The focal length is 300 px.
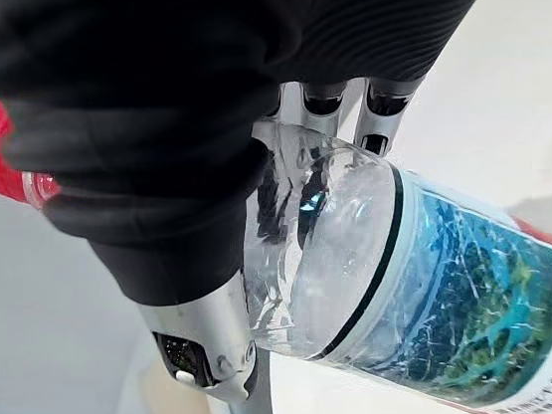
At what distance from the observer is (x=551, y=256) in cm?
8.2

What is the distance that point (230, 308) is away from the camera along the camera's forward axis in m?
0.06

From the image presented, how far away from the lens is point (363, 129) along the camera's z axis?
13.9cm

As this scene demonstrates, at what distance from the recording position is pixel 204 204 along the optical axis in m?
0.05

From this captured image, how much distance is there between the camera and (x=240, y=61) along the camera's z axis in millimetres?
46

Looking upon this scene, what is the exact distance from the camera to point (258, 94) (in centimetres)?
4.9

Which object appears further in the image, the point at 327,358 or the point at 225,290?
the point at 327,358

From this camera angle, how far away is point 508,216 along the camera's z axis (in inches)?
3.62

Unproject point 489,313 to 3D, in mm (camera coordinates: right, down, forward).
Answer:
(54, 27, 75)

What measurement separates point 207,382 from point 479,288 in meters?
0.07

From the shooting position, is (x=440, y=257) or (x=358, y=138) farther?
(x=358, y=138)

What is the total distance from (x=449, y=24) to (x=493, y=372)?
83 mm

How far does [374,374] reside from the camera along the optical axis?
0.09 m

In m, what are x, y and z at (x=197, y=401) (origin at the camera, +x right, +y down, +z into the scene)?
(-0.193, 0.479, 0.705)

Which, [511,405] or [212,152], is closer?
[212,152]

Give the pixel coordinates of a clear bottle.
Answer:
(437, 326)

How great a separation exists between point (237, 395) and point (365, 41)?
3.39 inches
